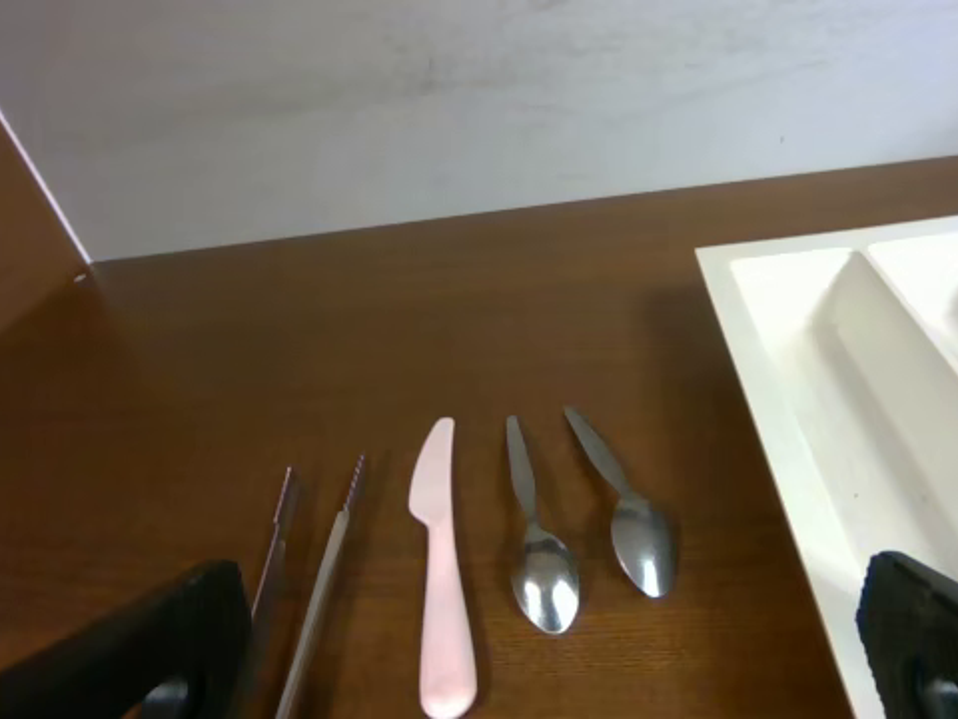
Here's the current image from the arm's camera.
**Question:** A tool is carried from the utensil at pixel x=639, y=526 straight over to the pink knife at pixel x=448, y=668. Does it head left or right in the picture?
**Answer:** Left

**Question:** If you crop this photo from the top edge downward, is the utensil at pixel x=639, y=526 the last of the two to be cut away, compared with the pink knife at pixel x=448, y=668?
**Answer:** No

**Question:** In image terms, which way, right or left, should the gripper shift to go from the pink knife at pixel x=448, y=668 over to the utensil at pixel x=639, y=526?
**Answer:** Right

